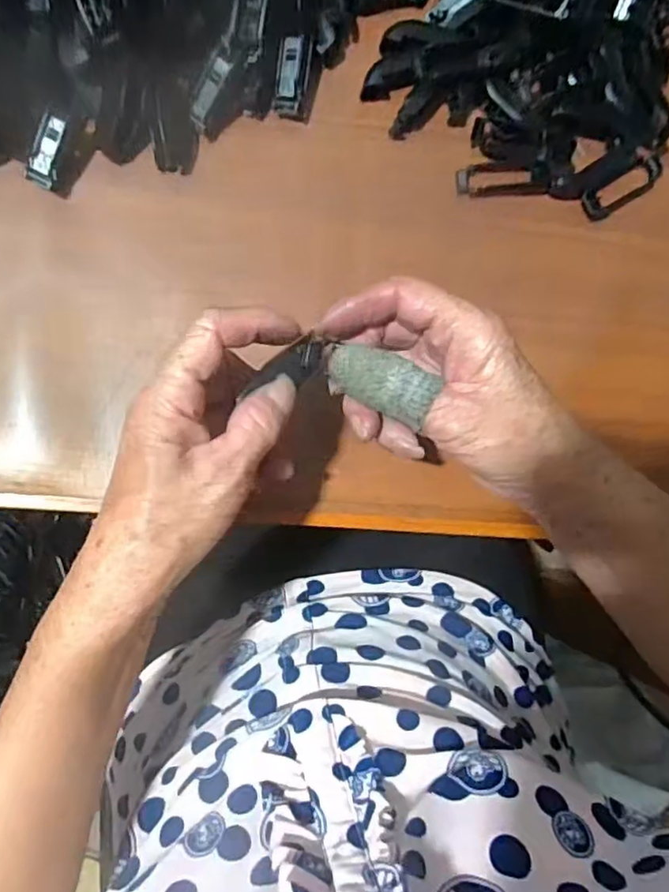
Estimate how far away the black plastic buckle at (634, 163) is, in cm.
37.1
